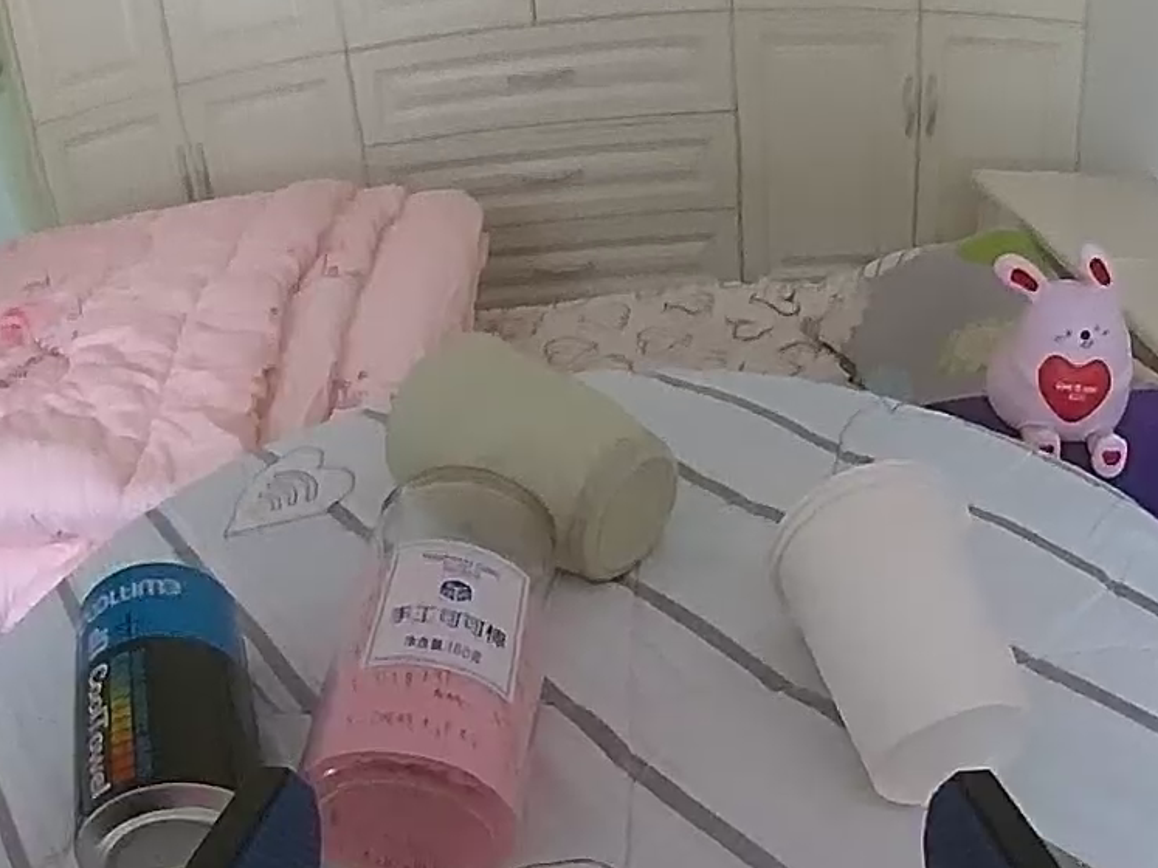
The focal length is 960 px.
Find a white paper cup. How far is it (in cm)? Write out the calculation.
Pixel: (871, 560)
Endpoints: (819, 669), (981, 591)
Size in the image = √((981 − 819)² + (669 − 591)²) = 180 px
True size ≈ 5.5 cm
Distance = focal length × true size / size in the image = 960 × 5.5 / 180 = 29.3 cm
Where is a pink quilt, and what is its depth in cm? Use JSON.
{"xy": [106, 365], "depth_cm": 98.9}
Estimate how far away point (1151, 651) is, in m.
0.314
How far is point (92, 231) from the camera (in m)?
1.420
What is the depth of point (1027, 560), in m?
0.362
